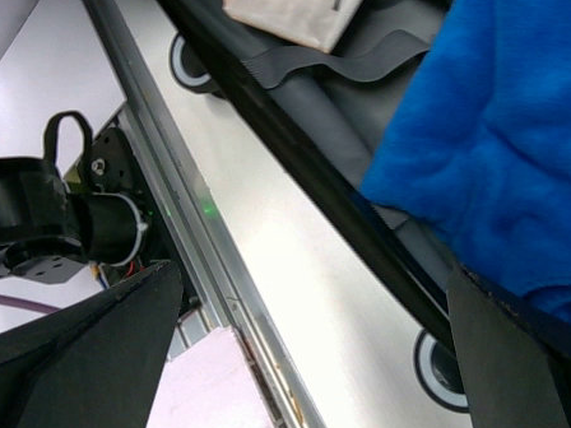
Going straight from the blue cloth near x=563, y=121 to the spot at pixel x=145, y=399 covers 6.7 in.
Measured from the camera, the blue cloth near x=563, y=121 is 7.1 in away.
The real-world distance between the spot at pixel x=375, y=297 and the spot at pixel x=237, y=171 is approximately 6.1 in.
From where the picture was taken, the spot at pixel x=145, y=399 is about 5.0 in away.
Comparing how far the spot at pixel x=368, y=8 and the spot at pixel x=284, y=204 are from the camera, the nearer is the spot at pixel x=368, y=8.
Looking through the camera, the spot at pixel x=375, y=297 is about 13.3 in away.
